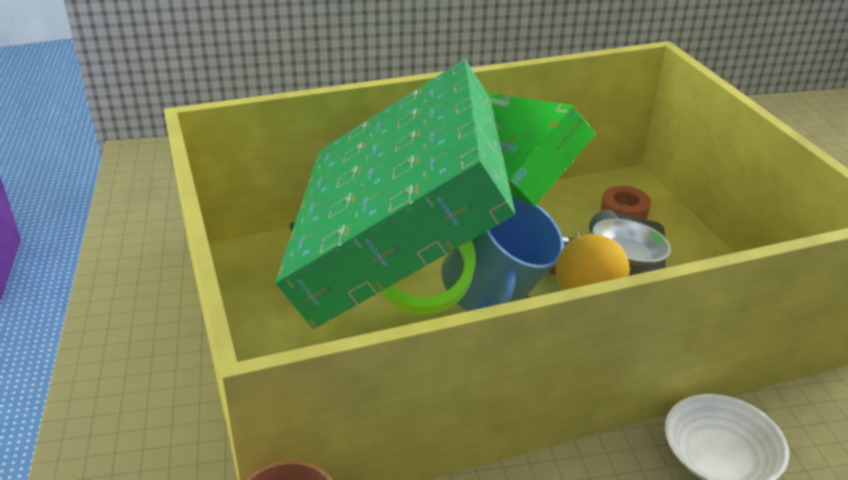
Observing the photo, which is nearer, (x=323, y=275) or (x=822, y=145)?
(x=323, y=275)

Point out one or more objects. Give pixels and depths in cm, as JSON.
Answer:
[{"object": "bowl", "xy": [635, 240], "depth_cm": 85.8}, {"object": "box", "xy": [396, 196], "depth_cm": 65.2}]

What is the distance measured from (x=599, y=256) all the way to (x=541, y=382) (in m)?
0.128

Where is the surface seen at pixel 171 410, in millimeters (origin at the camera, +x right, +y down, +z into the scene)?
(-229, 154, 769)

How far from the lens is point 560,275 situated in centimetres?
76.0

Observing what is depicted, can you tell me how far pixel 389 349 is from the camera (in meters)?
0.607

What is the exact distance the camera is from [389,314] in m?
0.875

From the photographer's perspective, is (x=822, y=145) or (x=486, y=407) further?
(x=822, y=145)

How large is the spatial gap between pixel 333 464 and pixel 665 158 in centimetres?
62.1

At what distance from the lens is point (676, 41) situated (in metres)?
1.222

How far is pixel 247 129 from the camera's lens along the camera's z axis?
0.903 m

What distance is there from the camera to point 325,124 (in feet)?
3.055

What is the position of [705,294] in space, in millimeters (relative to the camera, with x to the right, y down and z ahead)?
(230, 44, 693)

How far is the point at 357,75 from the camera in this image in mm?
1163

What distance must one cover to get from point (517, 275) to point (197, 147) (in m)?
0.370

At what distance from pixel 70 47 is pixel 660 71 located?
292.5 centimetres

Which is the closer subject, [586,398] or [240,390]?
[240,390]

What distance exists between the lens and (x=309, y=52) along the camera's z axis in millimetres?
1130
